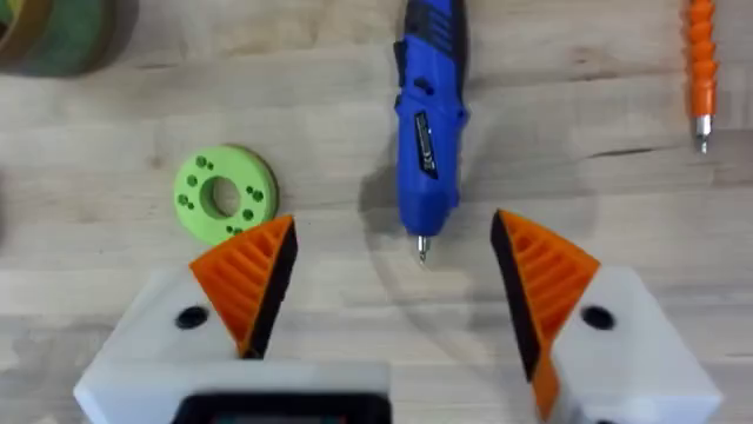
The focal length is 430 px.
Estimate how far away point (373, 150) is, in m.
0.372
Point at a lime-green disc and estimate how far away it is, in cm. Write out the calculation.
Pixel: (228, 163)
Opposite edges: (177, 212), (269, 169)
Span in pixels = sqrt((269 - 177)^2 + (212 - 169)^2) = 102 px
Physical span ≈ 9.1 cm
Distance from the camera = focal length * physical span / span in pixels = 430 * 9.1 / 102 = 38.4 cm
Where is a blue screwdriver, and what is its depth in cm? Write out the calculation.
Pixel: (432, 46)
Opposite edges: (399, 131), (460, 131)
Span in pixels = 460 - 399 = 61 px
Physical span ≈ 4.7 cm
Distance from the camera = focal length * physical span / span in pixels = 430 * 4.7 / 61 = 33.1 cm
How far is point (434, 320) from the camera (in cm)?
38.7
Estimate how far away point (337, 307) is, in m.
0.396
